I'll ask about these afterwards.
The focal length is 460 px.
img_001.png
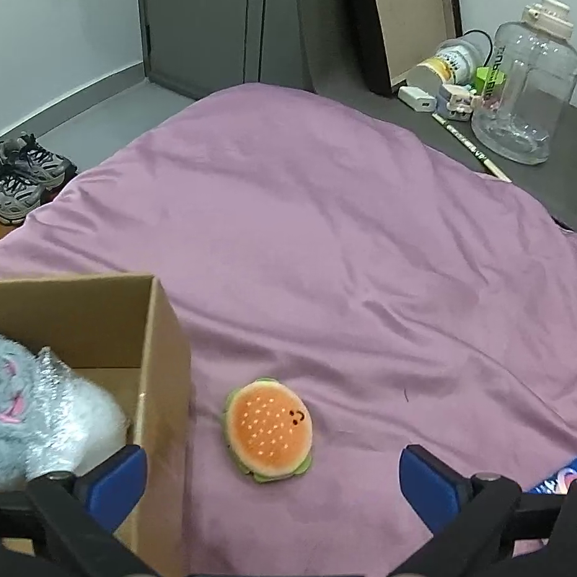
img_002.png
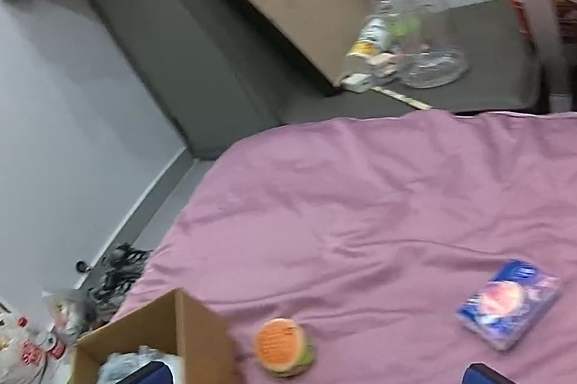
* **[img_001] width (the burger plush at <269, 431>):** 4.9 cm
